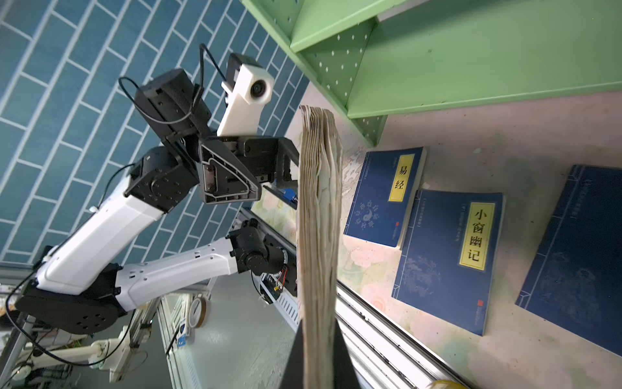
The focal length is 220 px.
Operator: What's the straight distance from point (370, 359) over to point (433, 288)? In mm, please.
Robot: It's about 158 millimetres.
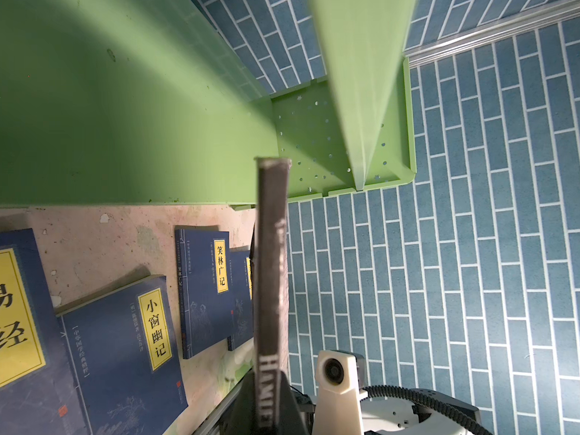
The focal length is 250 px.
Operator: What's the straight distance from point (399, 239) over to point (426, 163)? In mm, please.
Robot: It's about 205 millimetres.
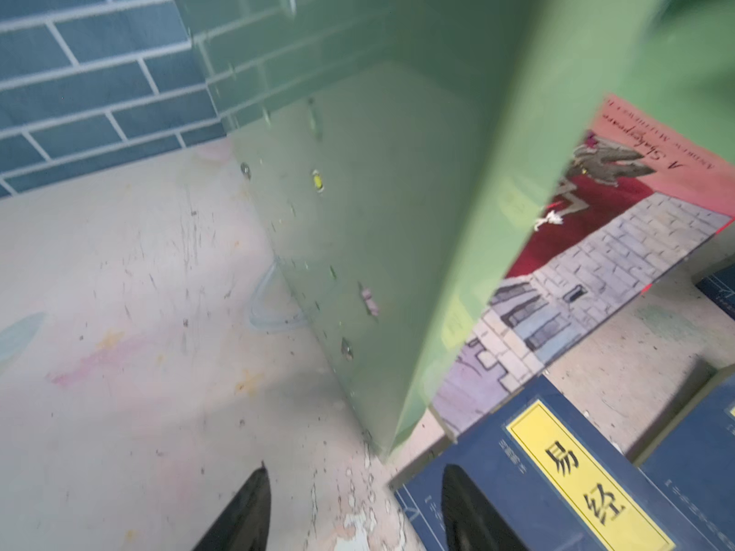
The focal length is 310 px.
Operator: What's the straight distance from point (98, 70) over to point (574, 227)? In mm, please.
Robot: It's about 491 millimetres.
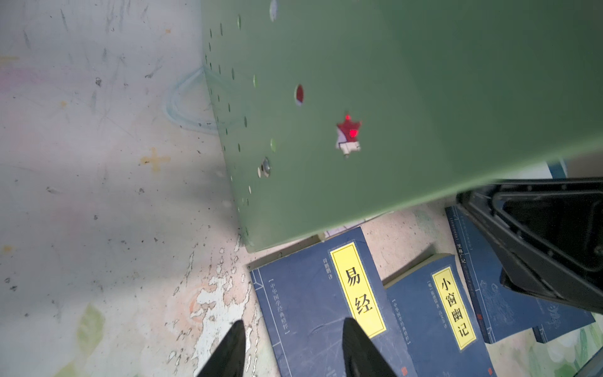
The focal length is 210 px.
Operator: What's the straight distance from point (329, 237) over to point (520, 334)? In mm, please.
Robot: It's about 369 millimetres.
